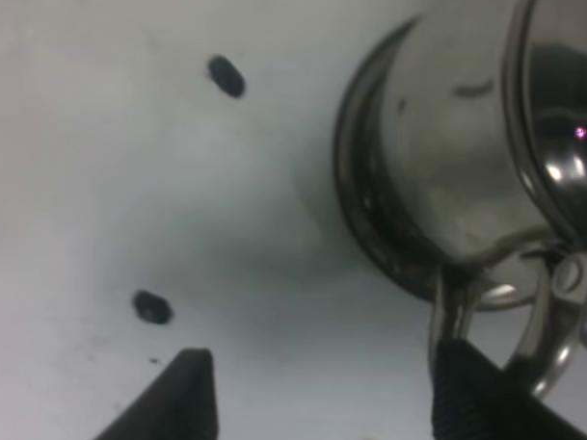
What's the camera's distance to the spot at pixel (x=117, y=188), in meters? Around 0.166 m.
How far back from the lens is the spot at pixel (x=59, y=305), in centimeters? Around 16.2 cm.
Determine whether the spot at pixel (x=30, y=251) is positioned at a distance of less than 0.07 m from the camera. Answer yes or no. No.
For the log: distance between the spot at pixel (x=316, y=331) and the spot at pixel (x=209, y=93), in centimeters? Around 7.7 cm.
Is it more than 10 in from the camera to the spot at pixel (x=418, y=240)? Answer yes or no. No.
